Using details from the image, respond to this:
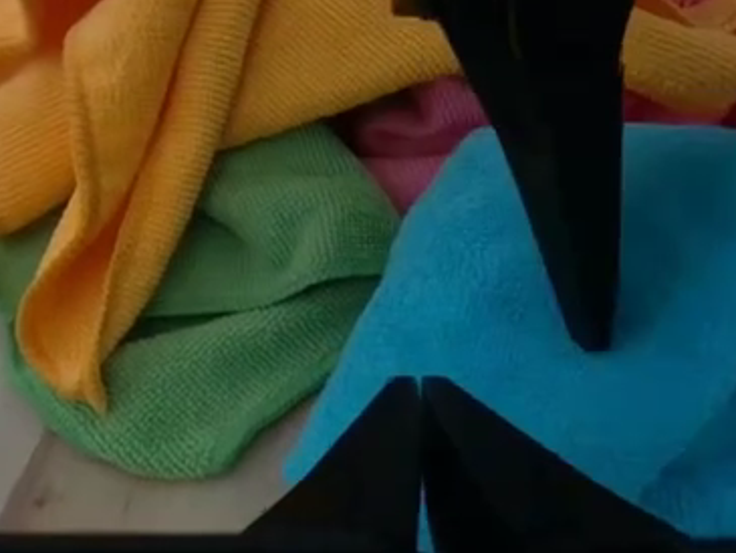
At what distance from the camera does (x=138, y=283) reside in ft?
0.596

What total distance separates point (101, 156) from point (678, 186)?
14.1 centimetres

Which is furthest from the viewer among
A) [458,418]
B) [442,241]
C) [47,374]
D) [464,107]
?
[464,107]

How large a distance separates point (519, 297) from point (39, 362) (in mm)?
132

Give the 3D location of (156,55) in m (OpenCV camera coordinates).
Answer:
(-0.057, -0.059, 0.177)

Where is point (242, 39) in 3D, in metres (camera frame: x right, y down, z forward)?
(-0.036, -0.067, 0.188)

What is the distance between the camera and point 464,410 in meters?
0.089

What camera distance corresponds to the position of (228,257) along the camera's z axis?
20.0 cm

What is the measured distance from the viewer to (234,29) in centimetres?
18.7

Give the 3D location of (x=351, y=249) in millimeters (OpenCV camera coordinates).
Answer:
(-5, -8, 188)

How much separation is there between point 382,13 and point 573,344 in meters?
0.117

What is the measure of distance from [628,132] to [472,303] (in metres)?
0.053

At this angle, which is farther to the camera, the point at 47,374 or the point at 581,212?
the point at 47,374

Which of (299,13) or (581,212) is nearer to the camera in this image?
(581,212)

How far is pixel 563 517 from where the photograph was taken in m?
0.061

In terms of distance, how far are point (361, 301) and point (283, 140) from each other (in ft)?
0.184

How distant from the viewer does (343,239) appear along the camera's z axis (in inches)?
7.34

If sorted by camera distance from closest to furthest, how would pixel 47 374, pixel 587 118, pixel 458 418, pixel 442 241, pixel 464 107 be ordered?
pixel 458 418
pixel 587 118
pixel 442 241
pixel 47 374
pixel 464 107

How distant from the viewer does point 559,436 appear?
12.4 cm

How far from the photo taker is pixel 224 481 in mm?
181

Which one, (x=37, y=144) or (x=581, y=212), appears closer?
(x=581, y=212)

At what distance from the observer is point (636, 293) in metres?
0.132

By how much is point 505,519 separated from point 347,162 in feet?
0.515
